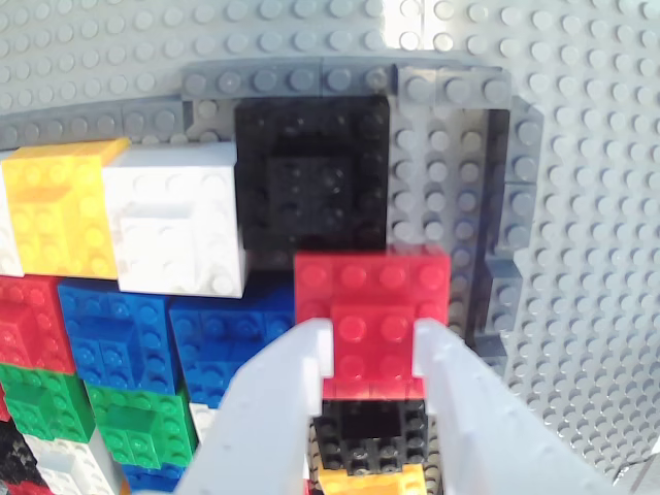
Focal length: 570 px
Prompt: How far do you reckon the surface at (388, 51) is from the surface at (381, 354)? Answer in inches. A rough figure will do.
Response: 3 in

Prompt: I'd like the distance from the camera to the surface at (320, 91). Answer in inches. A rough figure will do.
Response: 5 in

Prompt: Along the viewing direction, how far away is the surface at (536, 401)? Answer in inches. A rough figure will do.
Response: 7 in

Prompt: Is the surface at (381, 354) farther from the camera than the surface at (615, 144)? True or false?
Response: false

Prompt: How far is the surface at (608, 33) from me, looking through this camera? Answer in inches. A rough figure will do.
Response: 5 in

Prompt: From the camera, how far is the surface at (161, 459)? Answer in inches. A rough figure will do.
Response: 6 in

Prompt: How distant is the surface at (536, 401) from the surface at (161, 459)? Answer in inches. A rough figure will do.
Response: 5 in

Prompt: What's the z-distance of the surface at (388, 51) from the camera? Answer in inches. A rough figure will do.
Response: 5 in

